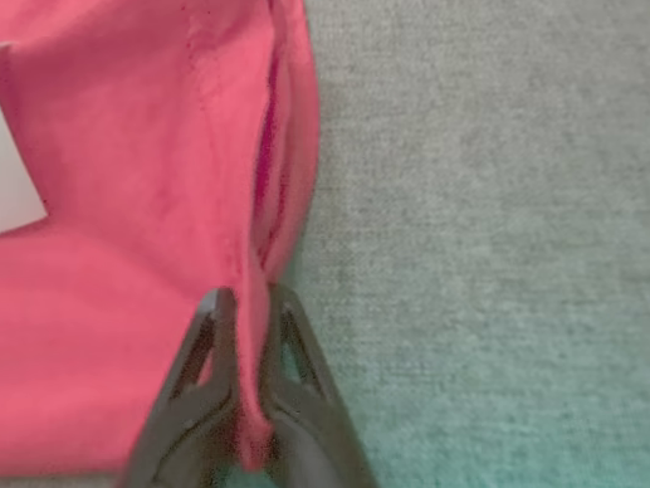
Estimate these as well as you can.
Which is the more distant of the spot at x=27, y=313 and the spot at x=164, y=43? The spot at x=164, y=43
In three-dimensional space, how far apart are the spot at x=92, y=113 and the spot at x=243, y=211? 0.041 metres
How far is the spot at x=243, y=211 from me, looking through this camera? 0.105 metres
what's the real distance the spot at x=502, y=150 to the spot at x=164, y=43 0.070 metres
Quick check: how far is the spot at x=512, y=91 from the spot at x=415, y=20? 0.034 metres
